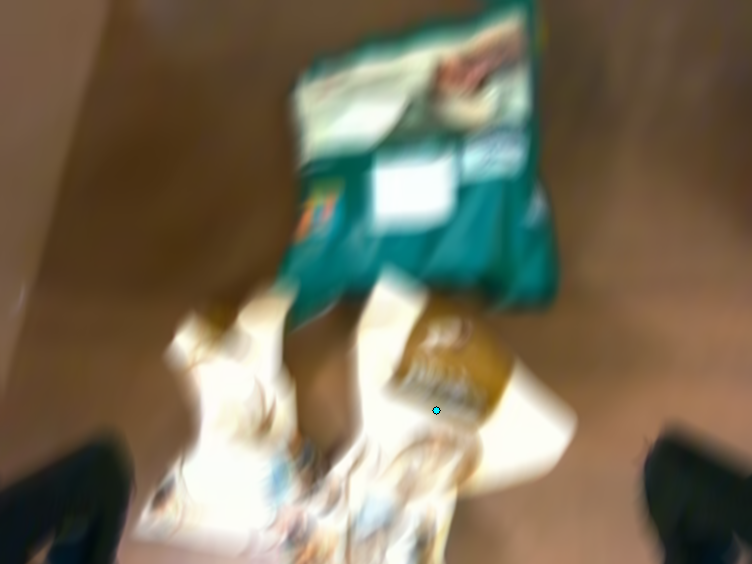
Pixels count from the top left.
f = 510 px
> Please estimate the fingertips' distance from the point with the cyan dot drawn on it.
21 centimetres.
